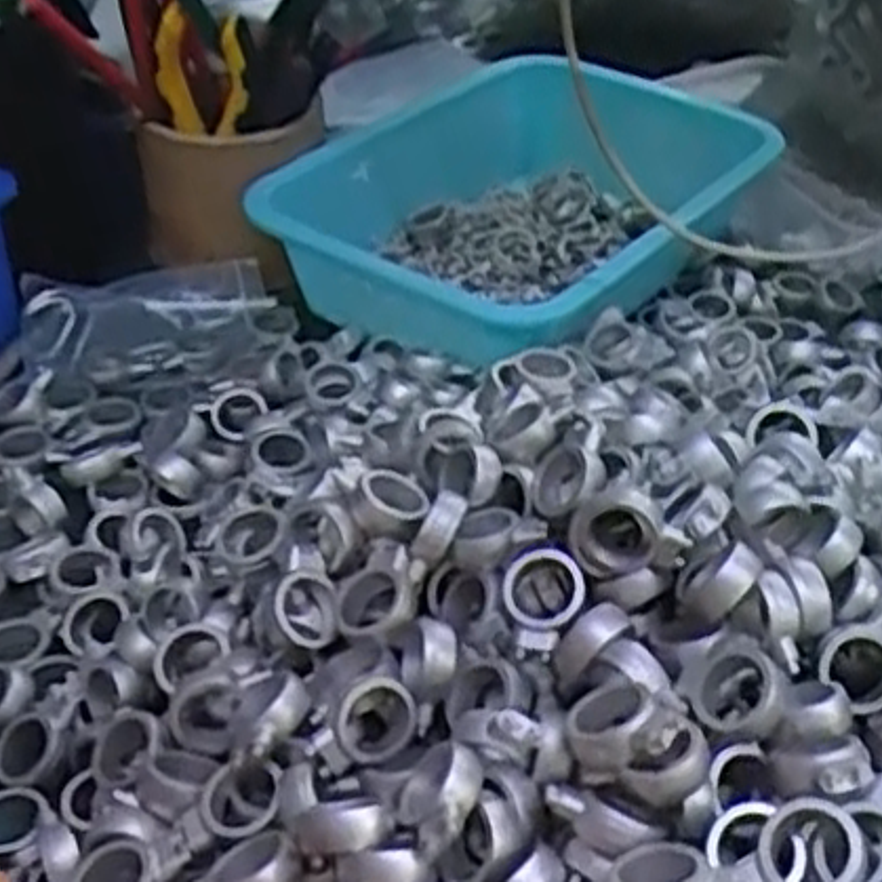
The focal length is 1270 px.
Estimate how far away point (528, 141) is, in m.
0.646
